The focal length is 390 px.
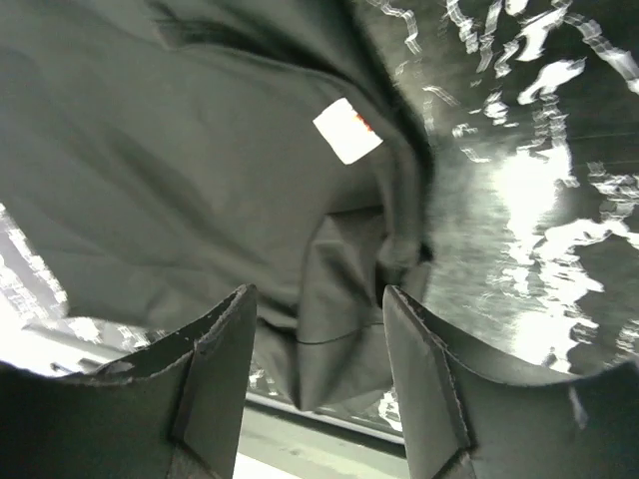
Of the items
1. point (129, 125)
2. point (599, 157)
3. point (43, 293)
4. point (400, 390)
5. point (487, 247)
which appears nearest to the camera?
point (400, 390)

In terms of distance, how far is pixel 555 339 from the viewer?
0.761 feet

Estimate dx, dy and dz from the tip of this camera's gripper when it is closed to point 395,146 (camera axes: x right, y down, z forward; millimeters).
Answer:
(41, -72, 63)

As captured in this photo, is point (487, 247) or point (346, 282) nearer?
point (487, 247)

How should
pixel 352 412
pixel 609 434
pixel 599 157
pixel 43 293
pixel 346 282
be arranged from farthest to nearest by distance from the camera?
pixel 43 293
pixel 352 412
pixel 346 282
pixel 599 157
pixel 609 434

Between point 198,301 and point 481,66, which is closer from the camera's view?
point 481,66

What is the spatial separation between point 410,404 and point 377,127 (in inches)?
5.92

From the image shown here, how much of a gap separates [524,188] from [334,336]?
15.4cm

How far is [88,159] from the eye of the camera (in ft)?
1.155

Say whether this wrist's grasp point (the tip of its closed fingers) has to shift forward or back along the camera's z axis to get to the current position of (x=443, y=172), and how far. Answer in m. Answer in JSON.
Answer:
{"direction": "forward", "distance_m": 0.060}

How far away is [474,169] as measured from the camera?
201mm

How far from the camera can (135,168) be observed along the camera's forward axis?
0.328 metres

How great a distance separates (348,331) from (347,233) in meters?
0.076

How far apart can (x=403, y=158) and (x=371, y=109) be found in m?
0.031

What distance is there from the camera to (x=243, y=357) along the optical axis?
0.408ft

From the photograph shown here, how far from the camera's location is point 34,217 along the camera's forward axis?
46.4 cm

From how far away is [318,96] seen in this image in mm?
218

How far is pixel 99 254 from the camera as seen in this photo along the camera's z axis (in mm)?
439

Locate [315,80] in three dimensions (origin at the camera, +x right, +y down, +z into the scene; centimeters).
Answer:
(-0.5, -9.0, 21.3)

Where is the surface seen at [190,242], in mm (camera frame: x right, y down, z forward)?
(-119, -1, 348)

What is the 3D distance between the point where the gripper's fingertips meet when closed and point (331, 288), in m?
0.114

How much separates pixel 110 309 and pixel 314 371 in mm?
349

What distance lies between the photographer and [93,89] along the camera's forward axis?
0.988 feet

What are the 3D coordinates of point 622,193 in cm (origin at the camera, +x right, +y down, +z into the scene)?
(13.7, -2.3, 17.7)

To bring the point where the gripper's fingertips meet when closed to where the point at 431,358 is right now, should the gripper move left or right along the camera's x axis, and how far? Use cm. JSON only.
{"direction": "right", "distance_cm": 2.6}

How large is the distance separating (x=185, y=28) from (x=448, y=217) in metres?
0.194

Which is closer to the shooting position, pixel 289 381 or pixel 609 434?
pixel 609 434
